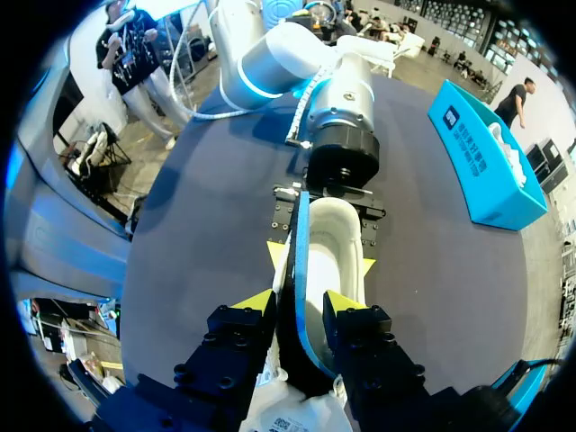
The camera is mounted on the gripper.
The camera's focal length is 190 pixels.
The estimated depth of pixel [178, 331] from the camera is 189 millimeters.
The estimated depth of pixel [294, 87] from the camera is 236 millimeters.
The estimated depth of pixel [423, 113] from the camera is 410 millimeters.
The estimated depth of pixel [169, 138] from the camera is 1289 millimeters.
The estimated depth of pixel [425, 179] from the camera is 304 millimeters.
